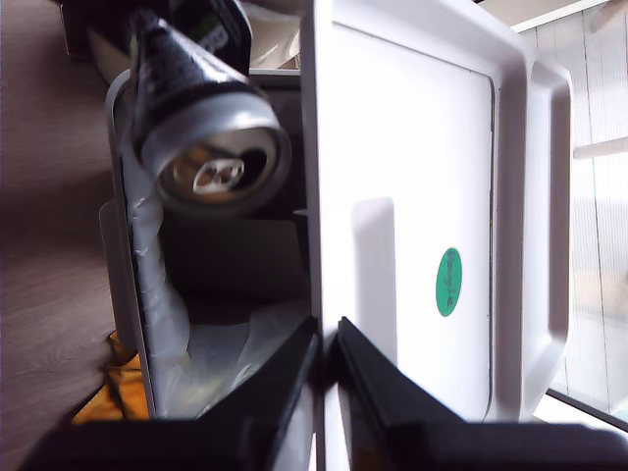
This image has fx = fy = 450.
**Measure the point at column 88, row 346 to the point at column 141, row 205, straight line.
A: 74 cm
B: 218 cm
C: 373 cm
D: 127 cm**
A

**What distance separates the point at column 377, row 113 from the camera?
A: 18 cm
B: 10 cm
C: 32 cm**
A

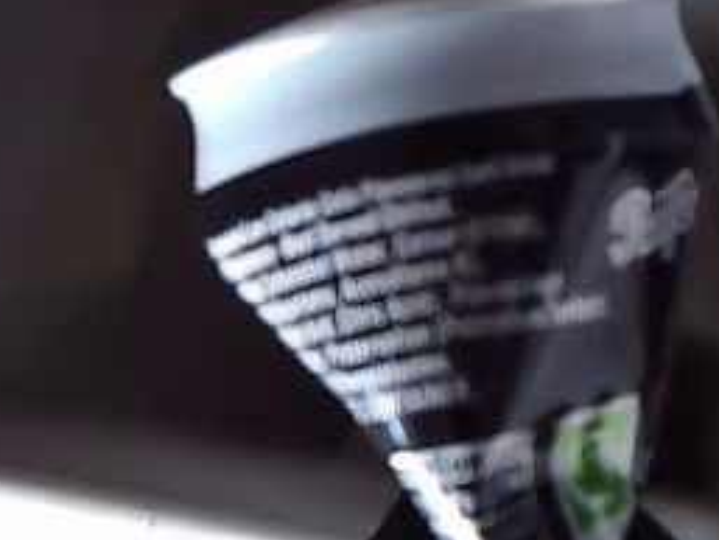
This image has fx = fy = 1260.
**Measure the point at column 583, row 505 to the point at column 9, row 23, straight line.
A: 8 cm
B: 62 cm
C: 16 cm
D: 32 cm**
D

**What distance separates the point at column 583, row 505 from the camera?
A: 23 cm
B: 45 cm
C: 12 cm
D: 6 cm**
C

